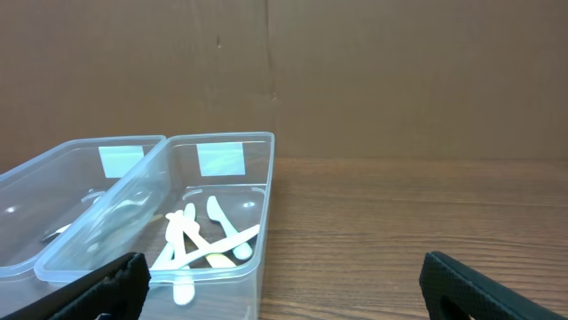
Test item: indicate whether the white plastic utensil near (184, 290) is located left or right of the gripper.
Left
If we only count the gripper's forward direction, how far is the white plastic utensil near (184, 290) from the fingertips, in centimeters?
9.6 cm
